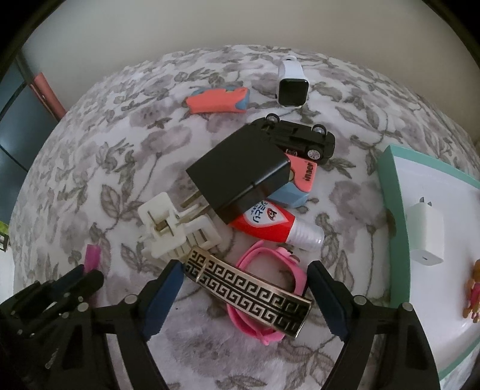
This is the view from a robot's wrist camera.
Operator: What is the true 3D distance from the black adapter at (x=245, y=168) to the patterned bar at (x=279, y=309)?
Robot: Approximately 7.7 cm.
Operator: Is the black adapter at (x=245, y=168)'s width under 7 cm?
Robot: yep
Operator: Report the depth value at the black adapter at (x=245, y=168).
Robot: I'd say 9.9 cm.
